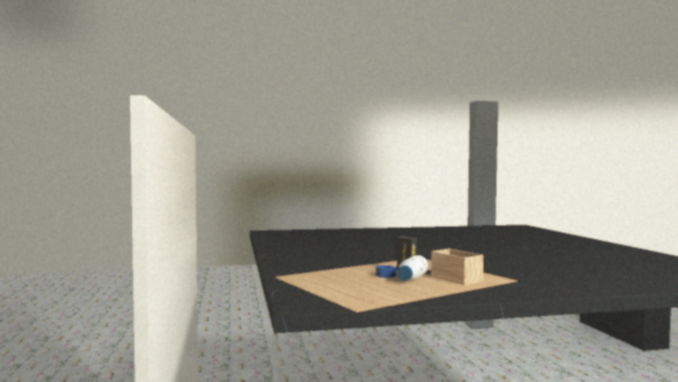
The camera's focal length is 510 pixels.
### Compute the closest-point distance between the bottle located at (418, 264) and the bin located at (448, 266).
Approx. 7 millimetres

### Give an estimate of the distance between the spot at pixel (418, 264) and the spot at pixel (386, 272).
Approx. 74 millimetres

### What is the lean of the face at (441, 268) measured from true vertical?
Approx. 0 deg

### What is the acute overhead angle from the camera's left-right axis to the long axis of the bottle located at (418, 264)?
Approx. 64 deg

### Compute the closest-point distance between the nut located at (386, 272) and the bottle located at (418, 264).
Approx. 18 millimetres

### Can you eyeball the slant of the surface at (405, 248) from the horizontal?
Approx. 90 deg

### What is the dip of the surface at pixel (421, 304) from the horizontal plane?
Approx. 3 deg

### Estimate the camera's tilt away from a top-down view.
Approx. 87 deg

